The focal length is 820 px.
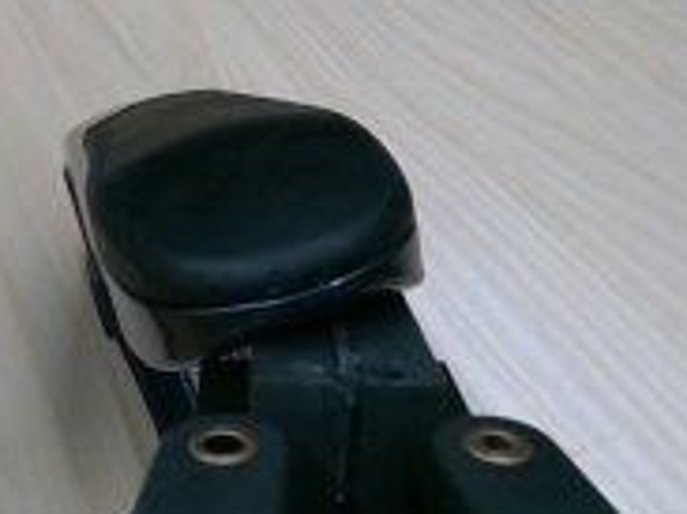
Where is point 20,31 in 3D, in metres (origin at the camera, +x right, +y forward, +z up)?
(-0.165, 0.402, 0.116)

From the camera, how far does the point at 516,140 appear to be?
344 mm

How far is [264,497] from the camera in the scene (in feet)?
0.205

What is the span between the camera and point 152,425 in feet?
0.859

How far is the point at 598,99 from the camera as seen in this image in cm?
36.0

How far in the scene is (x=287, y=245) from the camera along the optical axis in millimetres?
95

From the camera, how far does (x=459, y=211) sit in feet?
1.050

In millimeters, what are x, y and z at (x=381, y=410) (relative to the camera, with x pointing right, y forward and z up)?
(3, 78, -15)

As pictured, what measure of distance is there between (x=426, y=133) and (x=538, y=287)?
3.46 inches

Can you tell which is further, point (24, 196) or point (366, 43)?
point (366, 43)

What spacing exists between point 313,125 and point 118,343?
19.0 cm

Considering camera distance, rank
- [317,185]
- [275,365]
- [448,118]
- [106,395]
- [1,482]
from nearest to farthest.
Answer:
[275,365] < [317,185] < [1,482] < [106,395] < [448,118]

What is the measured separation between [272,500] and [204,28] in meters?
0.369

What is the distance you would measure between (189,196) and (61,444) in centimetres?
18.4

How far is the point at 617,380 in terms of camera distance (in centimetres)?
27.3

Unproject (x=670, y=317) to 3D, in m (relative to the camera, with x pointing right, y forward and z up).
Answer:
(0.108, 0.288, -0.020)

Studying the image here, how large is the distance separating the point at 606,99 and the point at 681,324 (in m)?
0.115

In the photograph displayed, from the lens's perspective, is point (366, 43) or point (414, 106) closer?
point (414, 106)

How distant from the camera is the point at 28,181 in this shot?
13.16 inches

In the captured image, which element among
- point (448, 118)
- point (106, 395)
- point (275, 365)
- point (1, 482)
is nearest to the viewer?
point (275, 365)

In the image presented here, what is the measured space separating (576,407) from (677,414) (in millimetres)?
30

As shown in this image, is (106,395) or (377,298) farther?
(106,395)

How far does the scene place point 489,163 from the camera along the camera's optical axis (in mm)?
336
